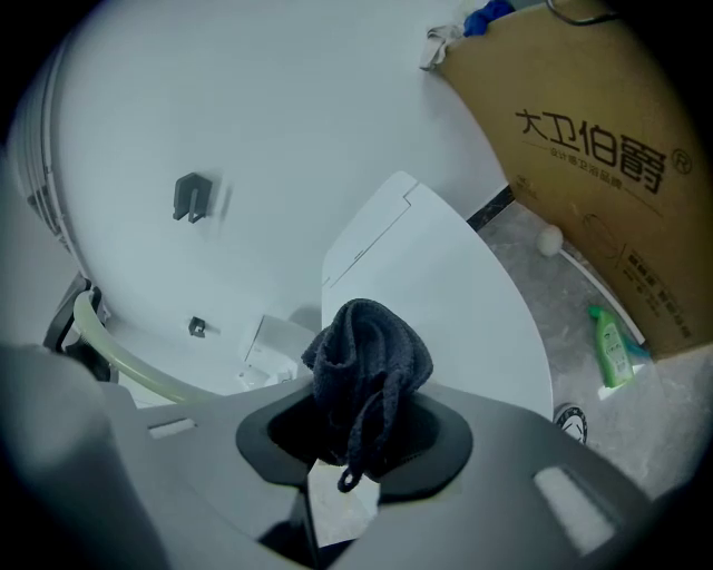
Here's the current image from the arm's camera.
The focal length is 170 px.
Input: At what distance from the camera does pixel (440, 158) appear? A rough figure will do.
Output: Estimated at 45 centimeters.
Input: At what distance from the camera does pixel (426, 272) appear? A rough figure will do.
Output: The camera is 24 centimeters from pixel (426, 272).
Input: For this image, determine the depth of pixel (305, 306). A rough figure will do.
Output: Roughly 101 centimeters from the viewpoint.
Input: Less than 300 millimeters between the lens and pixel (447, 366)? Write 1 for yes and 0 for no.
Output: 1
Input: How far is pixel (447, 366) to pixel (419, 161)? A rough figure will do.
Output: I get 62 centimeters.
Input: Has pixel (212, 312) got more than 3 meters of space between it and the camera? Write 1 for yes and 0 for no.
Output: 0
